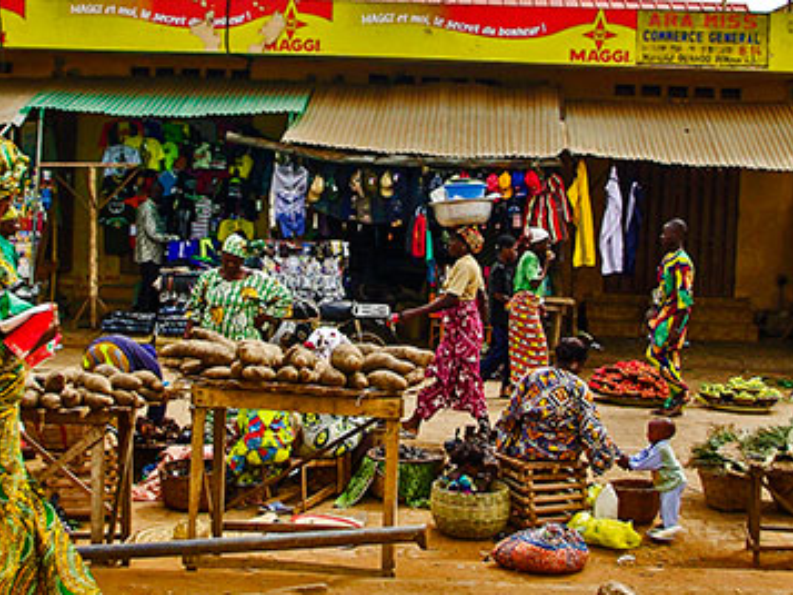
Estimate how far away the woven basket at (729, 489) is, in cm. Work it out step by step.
Edges: (702, 489), (753, 490)
Real span ≈ 29.8 cm
Span in the image = √((753 − 702)² + (490 − 489)²) = 51 px
Focal length ≈ 1230 px
Depth = focal length × real span / span in the image = 1230 × 29.8 / 51 = 718.7 cm
